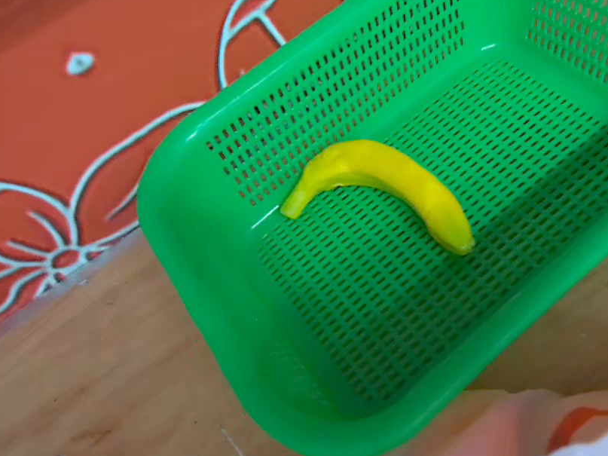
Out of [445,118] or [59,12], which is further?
[445,118]

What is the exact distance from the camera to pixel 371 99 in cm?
43.5

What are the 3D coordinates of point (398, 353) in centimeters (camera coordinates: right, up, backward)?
(6.6, -8.1, -33.9)

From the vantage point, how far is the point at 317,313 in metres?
0.376

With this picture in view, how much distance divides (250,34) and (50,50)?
0.150m

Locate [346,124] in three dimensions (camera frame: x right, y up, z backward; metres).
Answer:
(0.038, 0.080, -0.434)

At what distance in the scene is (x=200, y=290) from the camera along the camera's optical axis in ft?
0.989

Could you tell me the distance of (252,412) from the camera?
0.833 ft

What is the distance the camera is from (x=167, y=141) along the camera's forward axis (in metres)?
0.375

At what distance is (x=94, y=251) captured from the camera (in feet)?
1.607

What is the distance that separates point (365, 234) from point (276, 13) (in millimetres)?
190

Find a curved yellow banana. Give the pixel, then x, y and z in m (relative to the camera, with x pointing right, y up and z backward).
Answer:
(384, 179), at (0.064, 0.034, -0.388)

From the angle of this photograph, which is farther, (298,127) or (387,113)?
(387,113)

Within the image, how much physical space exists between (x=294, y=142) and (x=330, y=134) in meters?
0.033

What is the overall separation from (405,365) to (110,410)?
22.6 centimetres

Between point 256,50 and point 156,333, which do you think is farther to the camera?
point 256,50

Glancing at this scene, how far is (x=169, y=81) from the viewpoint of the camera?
1.406 ft

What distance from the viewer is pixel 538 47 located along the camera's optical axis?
43.6 cm
